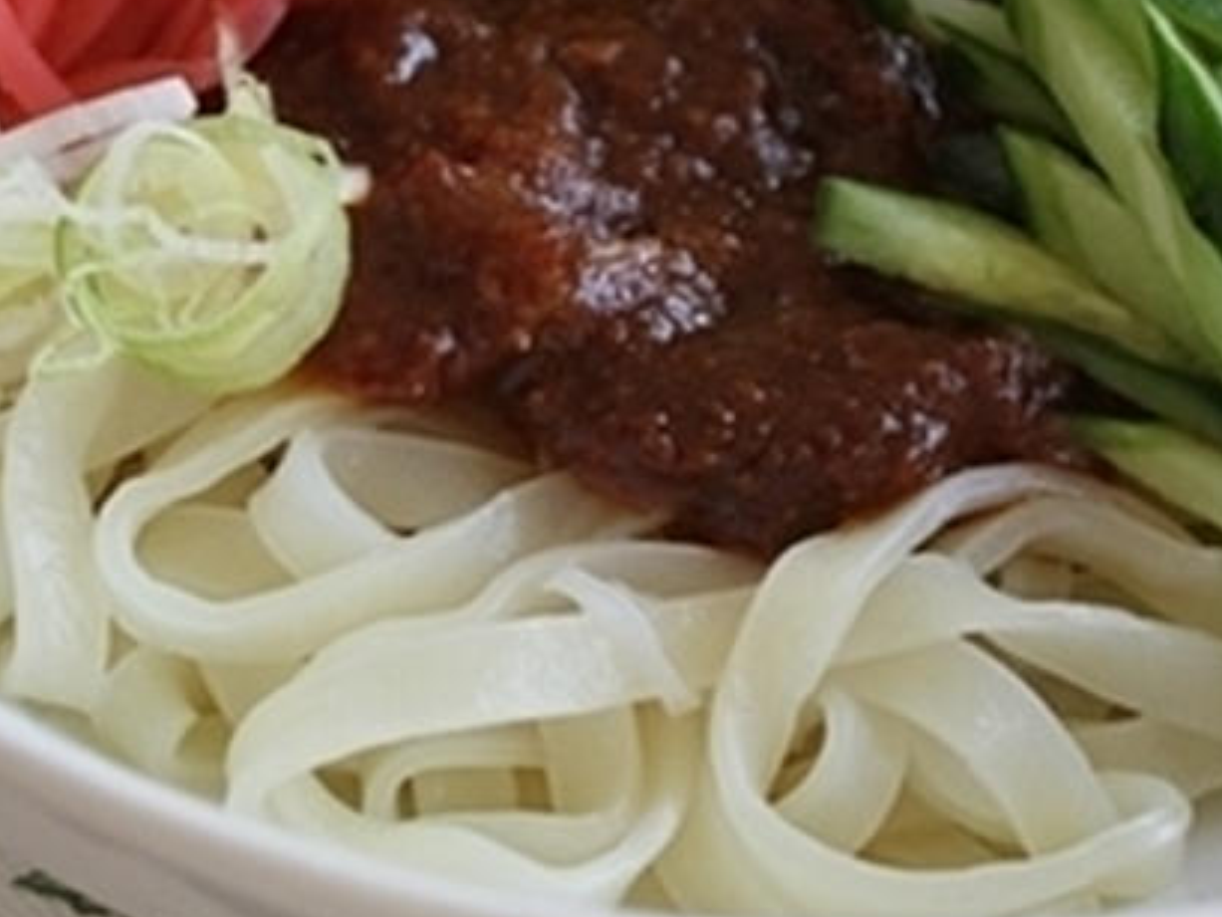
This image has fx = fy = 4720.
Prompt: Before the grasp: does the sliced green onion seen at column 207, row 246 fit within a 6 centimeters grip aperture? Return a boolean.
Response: True

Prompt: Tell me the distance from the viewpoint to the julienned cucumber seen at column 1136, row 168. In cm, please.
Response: The depth is 41.9 centimeters.

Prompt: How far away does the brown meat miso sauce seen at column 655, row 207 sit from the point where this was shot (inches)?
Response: I'd say 16.9 inches.

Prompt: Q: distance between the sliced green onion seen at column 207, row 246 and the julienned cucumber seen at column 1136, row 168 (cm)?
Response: My estimate is 8.3 centimeters.

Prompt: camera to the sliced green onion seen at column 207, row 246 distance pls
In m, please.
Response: Maybe 0.409 meters.

